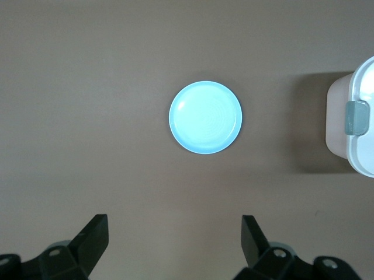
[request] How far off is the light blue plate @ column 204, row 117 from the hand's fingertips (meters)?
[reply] I'd put it at 0.447 m.
